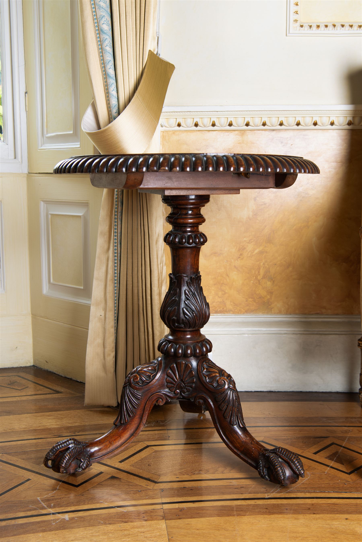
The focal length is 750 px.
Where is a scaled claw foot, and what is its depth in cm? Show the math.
Location: (280, 466)
Edge pixels: (259, 461), (303, 471)
Size in the image = √((303 − 259)² + (471 − 461)²) = 45 px
True size ≈ 10.8 cm
Depth = focal length × true size / size in the image = 750 × 10.8 / 45 = 180.0 cm
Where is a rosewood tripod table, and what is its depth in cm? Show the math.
Location: (185, 305)
Edge pixels: (182, 408), (190, 156)
Size in the image = √((190 − 182)² + (408 − 156)²) = 252 px
True size ≈ 62.0 cm
Depth = focal length × true size / size in the image = 750 × 62.0 / 252 = 184.5 cm
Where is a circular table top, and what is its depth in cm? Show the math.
Location: (186, 164)
Edge pixels: (58, 164), (316, 166)
Size in the image = √((316 − 58)² + (166 − 164)²) = 258 px
True size ≈ 55.3 cm
Depth = focal length × true size / size in the image = 750 × 55.3 / 258 = 160.8 cm
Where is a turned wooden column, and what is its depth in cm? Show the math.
Location: (184, 280)
Edge pixels: (184, 356), (185, 195)
Size in the image = √((185 − 184)² + (356 − 195)²) = 161 px
True size ≈ 40.3 cm
Depth = focal length × true size / size in the image = 750 × 40.3 / 161 = 187.7 cm
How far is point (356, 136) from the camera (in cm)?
230.8
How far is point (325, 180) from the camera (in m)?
2.333
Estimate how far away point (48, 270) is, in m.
2.621
